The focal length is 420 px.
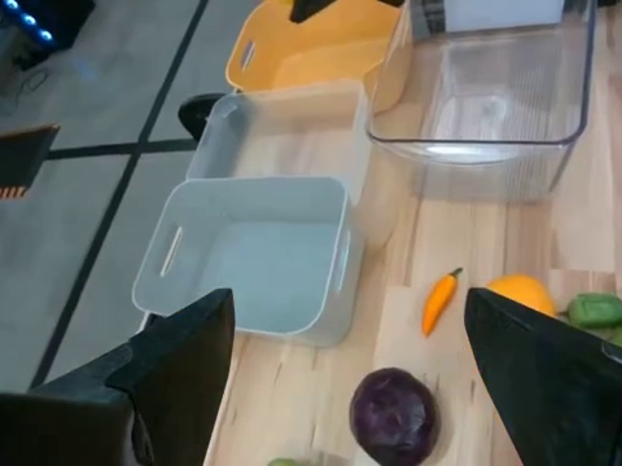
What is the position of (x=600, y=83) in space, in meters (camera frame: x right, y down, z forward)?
(0.272, -0.140, 0.391)

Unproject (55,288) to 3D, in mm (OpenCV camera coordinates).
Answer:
(-1152, 249, 1871)

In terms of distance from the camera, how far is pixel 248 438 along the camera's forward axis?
1.210ft

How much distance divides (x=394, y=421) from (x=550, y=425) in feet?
0.766

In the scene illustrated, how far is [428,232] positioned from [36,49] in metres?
3.663

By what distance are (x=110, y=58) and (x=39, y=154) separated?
0.750m

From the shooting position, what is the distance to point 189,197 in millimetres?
441

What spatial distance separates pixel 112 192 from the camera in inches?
79.41

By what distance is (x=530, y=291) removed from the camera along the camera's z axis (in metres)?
0.288

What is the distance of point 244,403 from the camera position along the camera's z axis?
385 mm

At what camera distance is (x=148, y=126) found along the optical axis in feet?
7.054

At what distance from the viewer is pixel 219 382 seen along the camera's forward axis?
3.71 inches

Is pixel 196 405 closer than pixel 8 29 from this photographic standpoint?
Yes

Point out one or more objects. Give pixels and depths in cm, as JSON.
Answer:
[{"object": "purple round", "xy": [395, 413], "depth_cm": 28.8}, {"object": "grey basket", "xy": [255, 253], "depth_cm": 45.8}]

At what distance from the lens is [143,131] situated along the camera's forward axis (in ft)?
7.027

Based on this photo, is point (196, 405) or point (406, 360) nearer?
point (196, 405)

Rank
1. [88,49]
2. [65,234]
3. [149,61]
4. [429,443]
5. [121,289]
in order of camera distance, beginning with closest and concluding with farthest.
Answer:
[429,443], [121,289], [65,234], [149,61], [88,49]

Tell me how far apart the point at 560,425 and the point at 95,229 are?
2.145 meters
